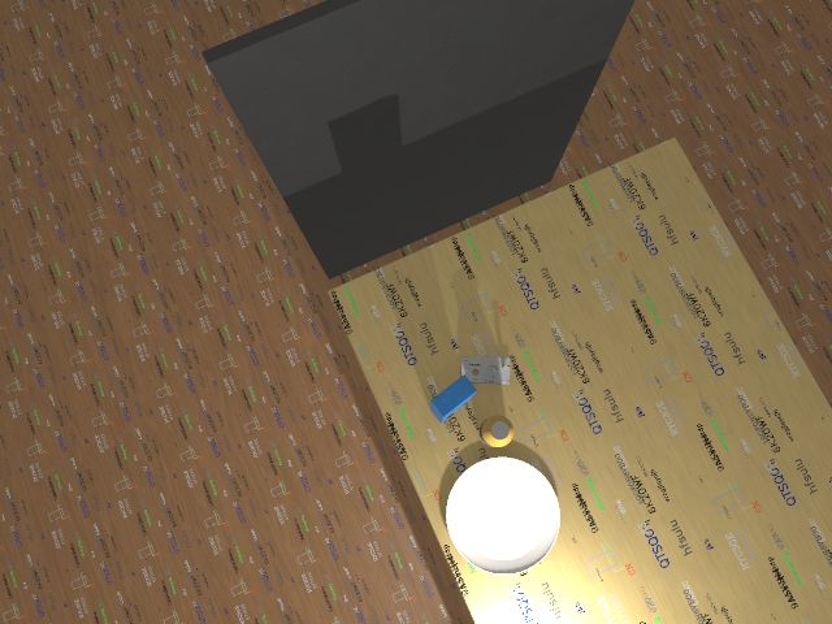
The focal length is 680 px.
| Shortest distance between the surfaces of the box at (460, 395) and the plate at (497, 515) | 9.3cm |
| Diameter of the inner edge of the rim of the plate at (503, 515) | 19.5cm |
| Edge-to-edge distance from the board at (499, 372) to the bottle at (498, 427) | 6.1cm |
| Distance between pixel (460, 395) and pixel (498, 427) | 13.4cm |
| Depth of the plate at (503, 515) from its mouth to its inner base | 1.6cm |
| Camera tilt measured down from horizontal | 78° |
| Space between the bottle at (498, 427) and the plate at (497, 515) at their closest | 1.7cm |
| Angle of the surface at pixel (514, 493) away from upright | 90° |
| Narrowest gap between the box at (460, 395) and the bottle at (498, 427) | 4.5cm |
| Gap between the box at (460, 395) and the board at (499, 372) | 1.1cm |
